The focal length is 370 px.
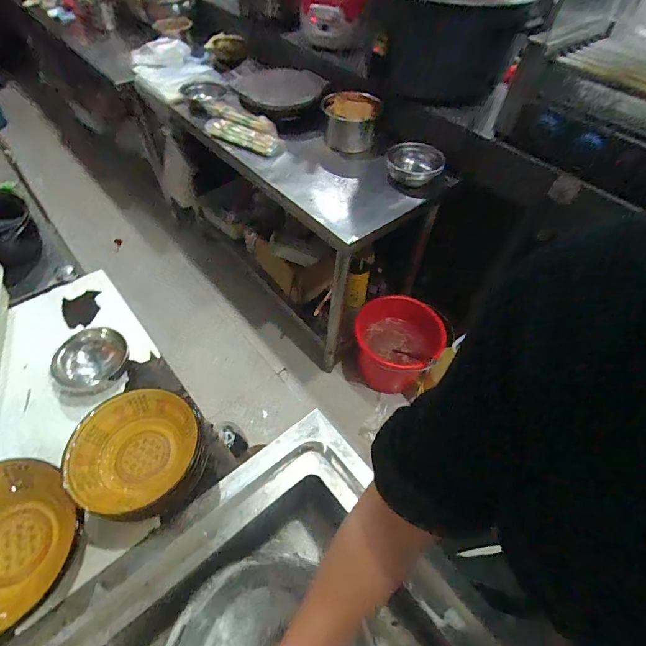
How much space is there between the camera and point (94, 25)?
157.0 cm

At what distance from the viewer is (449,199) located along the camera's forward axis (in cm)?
113.2

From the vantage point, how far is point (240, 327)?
160.7 cm

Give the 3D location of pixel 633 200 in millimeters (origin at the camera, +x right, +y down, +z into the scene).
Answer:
(717, -283, 864)

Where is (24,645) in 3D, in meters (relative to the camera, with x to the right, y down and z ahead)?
(-0.359, 0.388, 0.451)

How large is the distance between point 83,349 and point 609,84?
1.212 m

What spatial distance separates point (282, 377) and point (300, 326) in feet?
0.722

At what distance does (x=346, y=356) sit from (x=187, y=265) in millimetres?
938

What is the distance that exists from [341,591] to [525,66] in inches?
41.35

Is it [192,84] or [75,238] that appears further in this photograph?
[75,238]

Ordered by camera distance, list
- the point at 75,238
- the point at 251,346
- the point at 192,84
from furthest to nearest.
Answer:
the point at 75,238 → the point at 251,346 → the point at 192,84

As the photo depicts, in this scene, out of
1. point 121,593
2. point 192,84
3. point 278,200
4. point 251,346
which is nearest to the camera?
point 121,593

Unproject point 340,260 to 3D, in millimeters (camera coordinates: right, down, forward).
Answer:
(62, -227, 1364)

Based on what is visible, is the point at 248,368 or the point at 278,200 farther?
the point at 248,368

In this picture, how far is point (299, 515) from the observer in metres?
0.703

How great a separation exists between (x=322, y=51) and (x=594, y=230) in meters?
1.105

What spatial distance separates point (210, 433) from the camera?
2.020 ft

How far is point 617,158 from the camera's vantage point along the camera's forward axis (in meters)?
0.826

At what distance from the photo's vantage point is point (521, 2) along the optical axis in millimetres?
902

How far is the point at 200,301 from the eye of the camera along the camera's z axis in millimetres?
1701

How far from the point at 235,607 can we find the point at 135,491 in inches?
11.33

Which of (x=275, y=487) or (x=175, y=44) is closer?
(x=275, y=487)

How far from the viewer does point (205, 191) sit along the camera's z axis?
5.264 feet
